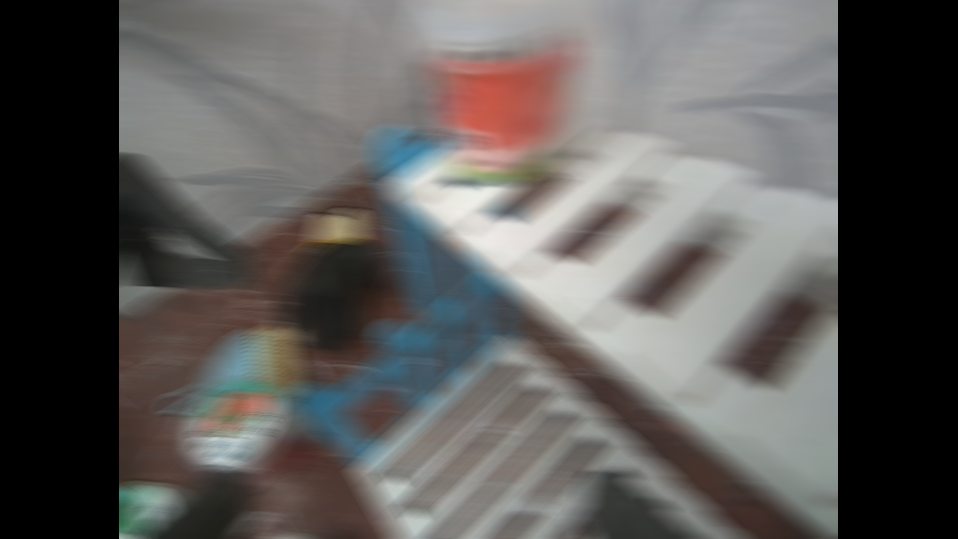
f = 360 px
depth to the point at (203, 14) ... 43.8 cm
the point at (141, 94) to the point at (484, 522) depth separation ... 11.3 cm
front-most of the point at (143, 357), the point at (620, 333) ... The point at (620, 333)
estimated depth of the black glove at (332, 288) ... 45.9 cm
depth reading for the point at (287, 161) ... 61.4 cm
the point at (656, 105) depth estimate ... 50.8 cm
